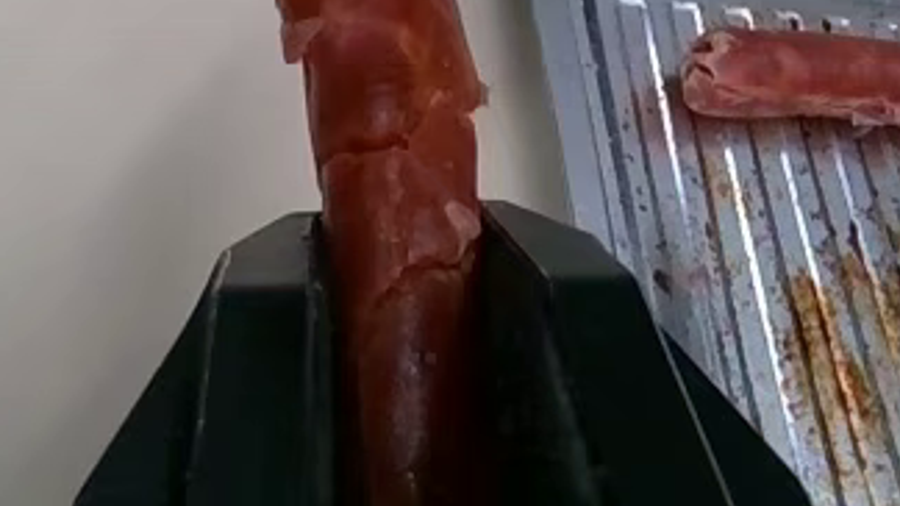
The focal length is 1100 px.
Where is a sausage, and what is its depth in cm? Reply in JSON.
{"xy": [743, 76], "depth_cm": 22.1}
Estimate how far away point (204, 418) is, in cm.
6.5
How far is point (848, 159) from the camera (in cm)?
23.2
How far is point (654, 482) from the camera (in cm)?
6.1
